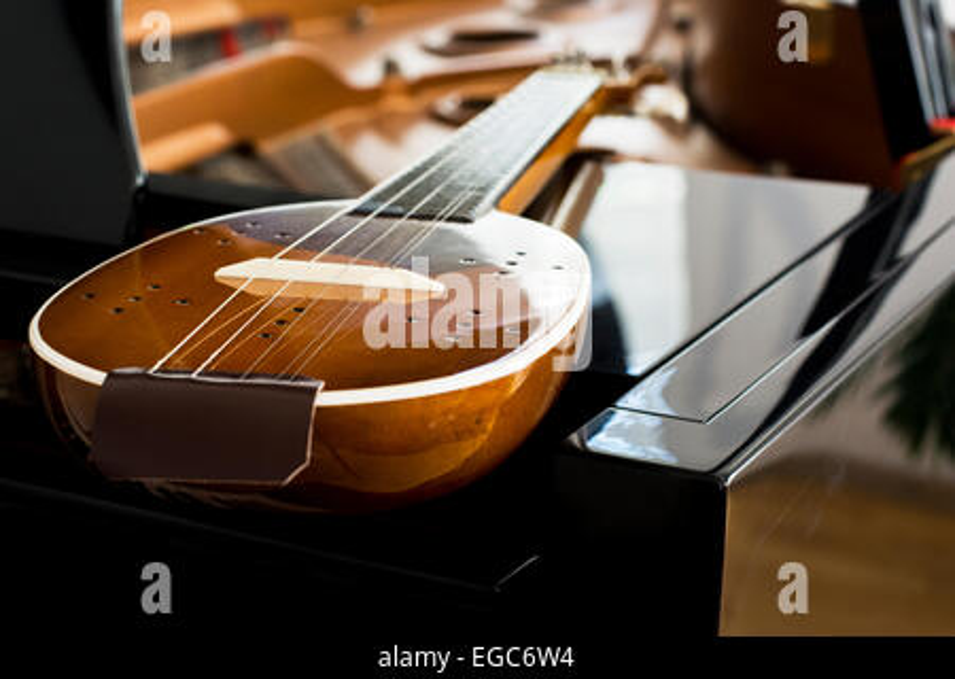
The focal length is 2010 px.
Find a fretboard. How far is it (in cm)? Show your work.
Location: (487, 151)
Endpoints: (359, 213), (597, 75)
Apparent size = sqrt((597 - 359)^2 + (213 - 75)^2) = 275 px
True size: about 17.8 cm
Depth = focal length * true size / apparent size = 2010 * 17.8 / 275 = 130.1 cm
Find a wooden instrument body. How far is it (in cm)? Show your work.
Location: (366, 385)
Endpoints: (30, 334), (569, 351)
Apparent size = sqrt((569 - 30)^2 + (351 - 334)^2) = 539 px
True size: about 27.3 cm
Depth = focal length * true size / apparent size = 2010 * 27.3 / 539 = 101.8 cm
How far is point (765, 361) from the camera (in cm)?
110.2
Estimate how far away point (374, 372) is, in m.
0.99
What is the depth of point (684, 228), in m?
1.35
